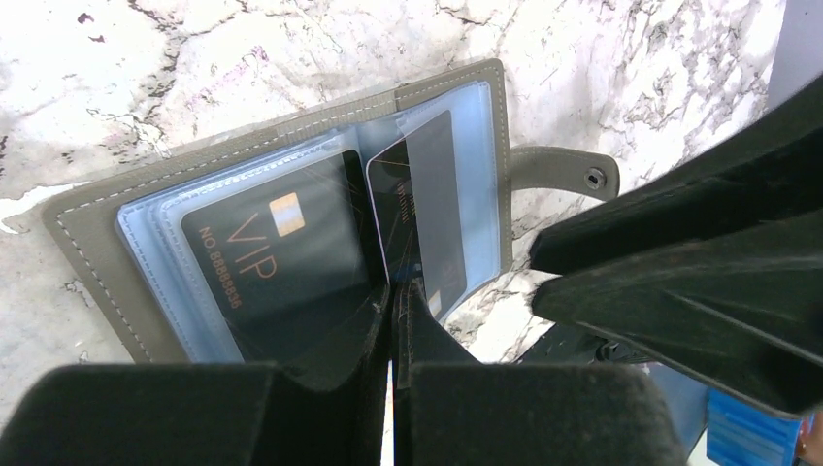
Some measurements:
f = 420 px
Query: If the camera's near clipping plane were pushed steadily outward, which of the dark credit card at (283, 243) or the strap at (561, 169) would get clipped first?
Result: The dark credit card
Query: Rotate this picture by 180°. Which side is the strap at (561, 169) on relative to the dark credit card at (283, 243), right or left?
Result: Left
Query: If the robot visits the dark credit card at (283, 243) first and then the strap at (561, 169), which way does it travel between them, right or left?
Result: Right
Query: If the rule is 'grab the dark credit card at (283, 243) unless it is closer to the camera than the strap at (561, 169)', should the dark credit card at (283, 243) be grabbed?
Result: No
